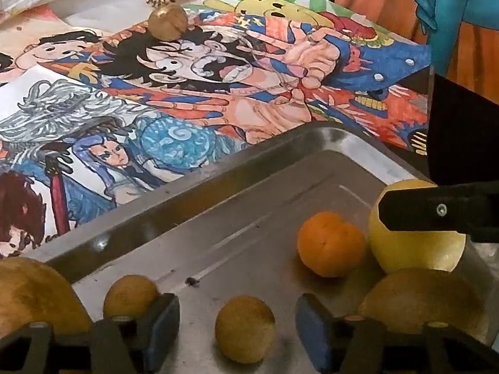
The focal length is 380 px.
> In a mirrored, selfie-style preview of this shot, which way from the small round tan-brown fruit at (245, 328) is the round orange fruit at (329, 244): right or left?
left
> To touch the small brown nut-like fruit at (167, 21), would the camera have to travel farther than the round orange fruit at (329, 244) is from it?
yes
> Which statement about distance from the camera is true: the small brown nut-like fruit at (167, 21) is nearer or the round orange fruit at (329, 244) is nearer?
the round orange fruit is nearer
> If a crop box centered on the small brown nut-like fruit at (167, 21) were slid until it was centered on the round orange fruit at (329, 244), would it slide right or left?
right
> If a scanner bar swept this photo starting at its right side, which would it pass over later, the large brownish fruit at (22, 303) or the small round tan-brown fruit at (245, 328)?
the large brownish fruit
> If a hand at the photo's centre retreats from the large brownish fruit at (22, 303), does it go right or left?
right
